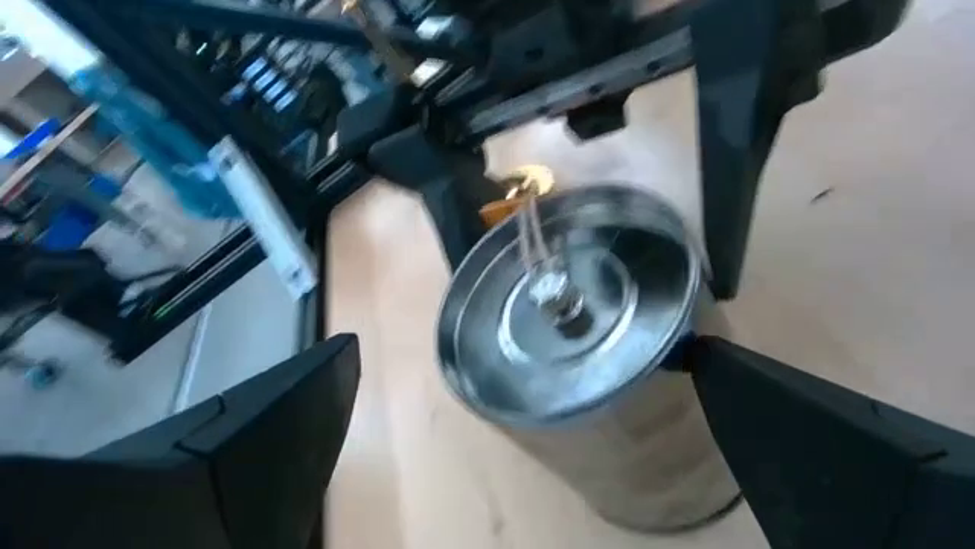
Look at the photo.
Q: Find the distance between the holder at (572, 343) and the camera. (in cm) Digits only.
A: 11.9
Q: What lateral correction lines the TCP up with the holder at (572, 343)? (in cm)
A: right 1.0
